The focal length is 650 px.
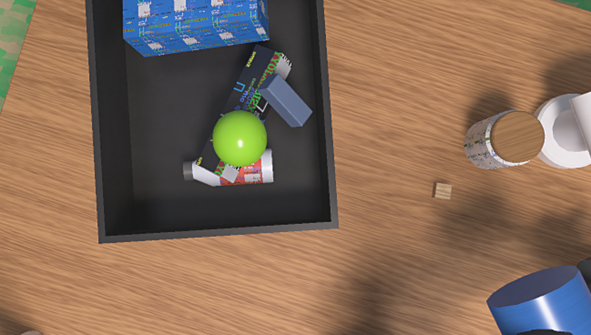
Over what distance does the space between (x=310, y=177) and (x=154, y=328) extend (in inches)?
12.83

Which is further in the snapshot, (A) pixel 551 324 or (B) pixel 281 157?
(B) pixel 281 157

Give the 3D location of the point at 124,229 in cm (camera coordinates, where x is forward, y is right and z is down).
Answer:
(89.4, -23.9, 8.7)

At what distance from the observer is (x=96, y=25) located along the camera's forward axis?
82.7 centimetres

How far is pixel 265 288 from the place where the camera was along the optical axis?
96.5cm

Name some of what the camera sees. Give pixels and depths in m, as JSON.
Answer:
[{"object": "box", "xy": [196, 14], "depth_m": 0.841}, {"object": "jar", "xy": [504, 140], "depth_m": 0.851}, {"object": "block", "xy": [442, 191], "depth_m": 0.955}]

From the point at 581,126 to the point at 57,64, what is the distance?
2.448 feet

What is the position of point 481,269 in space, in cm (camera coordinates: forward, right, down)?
(97.3, 27.6, 15.3)

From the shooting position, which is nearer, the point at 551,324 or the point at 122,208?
the point at 551,324

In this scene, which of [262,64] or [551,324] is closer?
[551,324]

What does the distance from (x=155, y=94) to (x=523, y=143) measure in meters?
0.527

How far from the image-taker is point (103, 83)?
2.748ft

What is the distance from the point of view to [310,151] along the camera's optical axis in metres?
0.974

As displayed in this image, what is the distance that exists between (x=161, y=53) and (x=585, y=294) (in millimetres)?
615

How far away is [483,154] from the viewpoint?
2.955ft

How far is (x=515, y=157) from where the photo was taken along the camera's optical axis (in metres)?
0.851

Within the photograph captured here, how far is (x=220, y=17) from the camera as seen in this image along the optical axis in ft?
2.737

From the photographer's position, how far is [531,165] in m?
0.982
